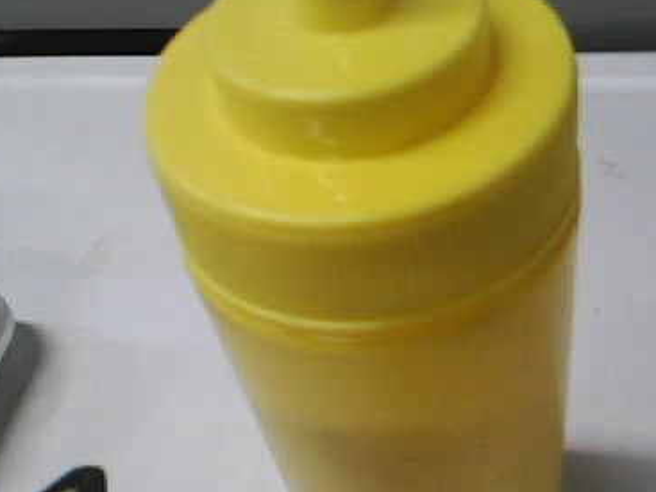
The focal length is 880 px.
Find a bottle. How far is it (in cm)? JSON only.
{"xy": [361, 127], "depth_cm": 10.4}
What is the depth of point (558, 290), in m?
0.130
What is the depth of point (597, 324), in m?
0.291
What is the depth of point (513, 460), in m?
0.153
